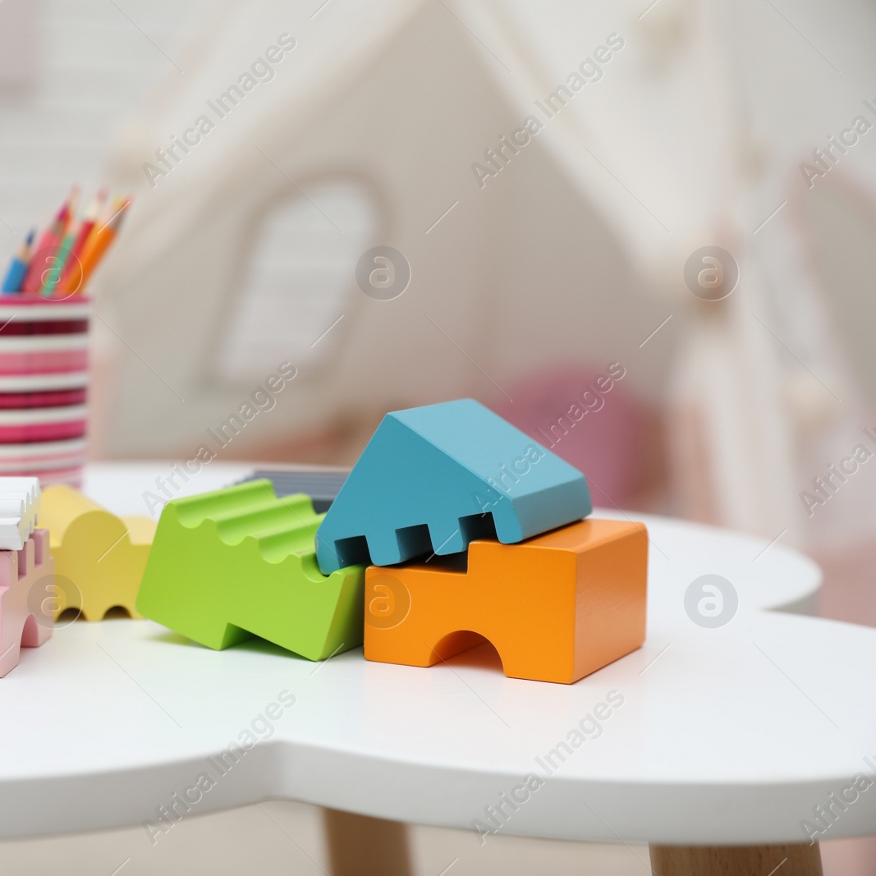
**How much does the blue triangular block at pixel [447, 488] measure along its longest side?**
roughly 0.079 m

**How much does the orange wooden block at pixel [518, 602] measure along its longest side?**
roughly 0.086 m

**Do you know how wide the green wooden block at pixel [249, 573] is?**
roughly 0.070 m

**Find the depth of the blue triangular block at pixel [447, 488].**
roughly 0.558 m

